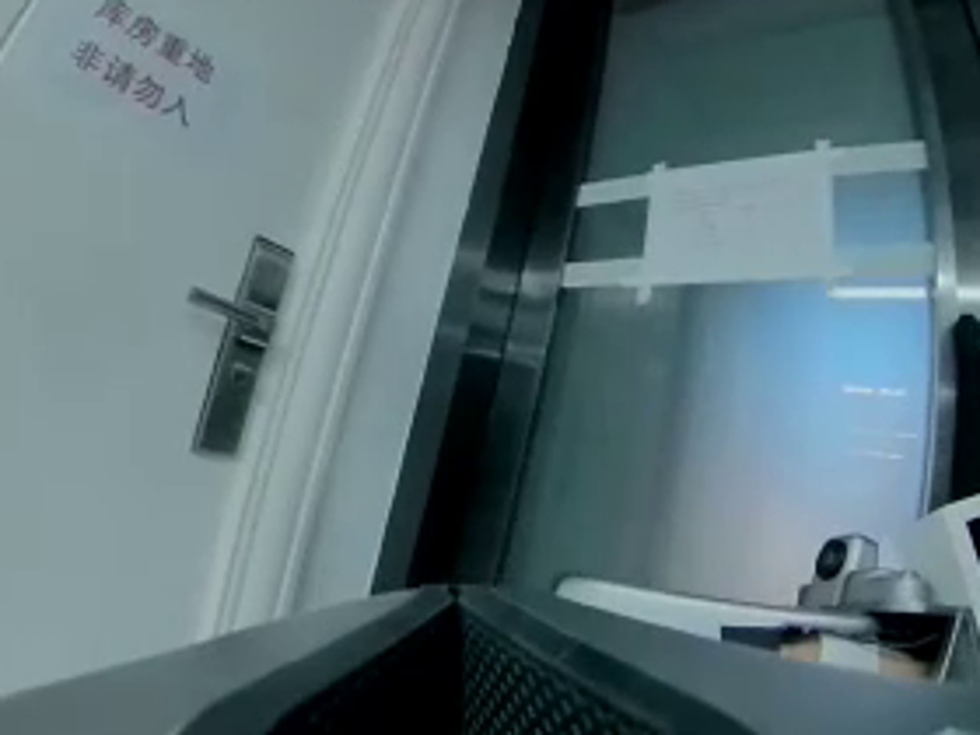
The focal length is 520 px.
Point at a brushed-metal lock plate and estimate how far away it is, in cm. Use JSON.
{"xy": [250, 320], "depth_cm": 75.7}
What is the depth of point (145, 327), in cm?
66.0
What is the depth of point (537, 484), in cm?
94.5
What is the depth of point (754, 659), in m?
0.074
